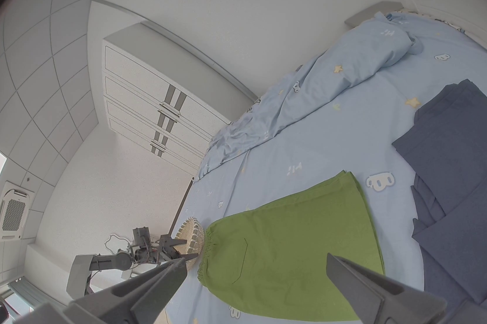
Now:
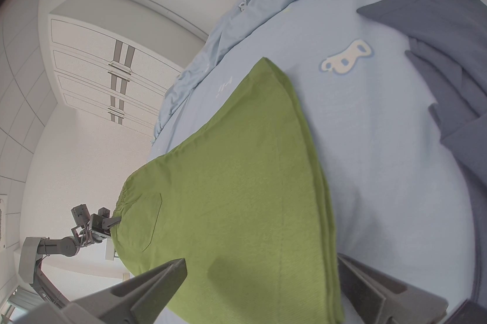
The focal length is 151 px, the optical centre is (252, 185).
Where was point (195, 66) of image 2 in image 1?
[253, 131]
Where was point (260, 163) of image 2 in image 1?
[337, 235]
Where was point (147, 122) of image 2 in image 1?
[186, 159]
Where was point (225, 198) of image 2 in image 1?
[316, 250]
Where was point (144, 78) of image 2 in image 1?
[191, 122]
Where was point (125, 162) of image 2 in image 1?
[157, 191]
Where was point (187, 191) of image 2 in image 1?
[279, 243]
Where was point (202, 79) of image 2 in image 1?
[259, 143]
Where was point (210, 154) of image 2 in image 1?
[298, 222]
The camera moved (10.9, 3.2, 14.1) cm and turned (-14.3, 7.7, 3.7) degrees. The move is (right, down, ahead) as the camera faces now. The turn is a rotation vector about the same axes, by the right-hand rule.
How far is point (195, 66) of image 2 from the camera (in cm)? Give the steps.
Match in image 1: (253, 131)
Lens distortion: too large to triangulate
Depth by eye ≈ 46.1 cm
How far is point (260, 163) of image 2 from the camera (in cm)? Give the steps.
Match in image 1: (337, 235)
Lens distortion: too large to triangulate
Depth by eye ≈ 12.2 cm
